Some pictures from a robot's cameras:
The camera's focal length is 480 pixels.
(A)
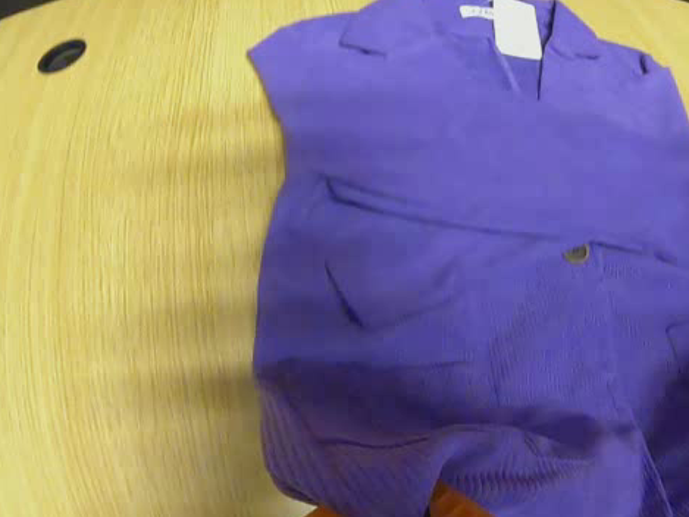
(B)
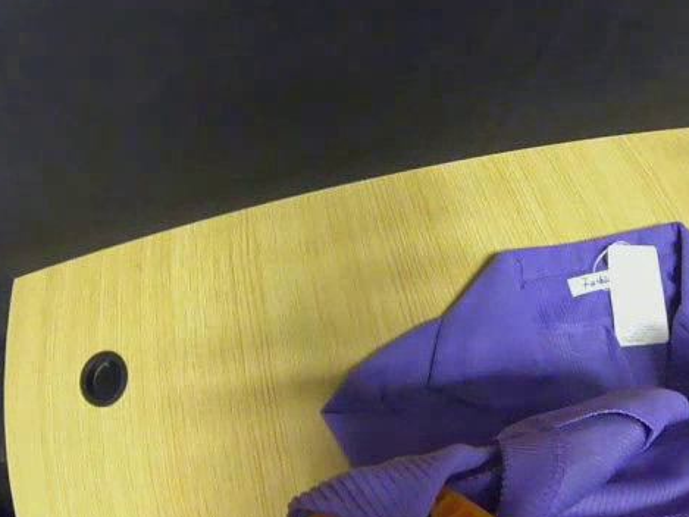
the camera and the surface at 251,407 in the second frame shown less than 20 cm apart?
nope

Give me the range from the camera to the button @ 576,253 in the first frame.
31.3 cm

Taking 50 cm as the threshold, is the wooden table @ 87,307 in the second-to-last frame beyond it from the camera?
nope

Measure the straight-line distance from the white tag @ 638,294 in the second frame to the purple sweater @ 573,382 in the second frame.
10.3 cm

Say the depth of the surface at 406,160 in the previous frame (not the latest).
33.4 cm

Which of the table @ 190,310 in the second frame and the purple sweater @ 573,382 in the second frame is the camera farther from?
the table

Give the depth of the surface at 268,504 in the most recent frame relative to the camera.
29.8 cm

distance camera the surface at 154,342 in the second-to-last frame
27.9 cm

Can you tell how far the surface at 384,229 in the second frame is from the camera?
40.3 cm

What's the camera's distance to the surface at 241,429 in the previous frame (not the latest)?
26.1 cm

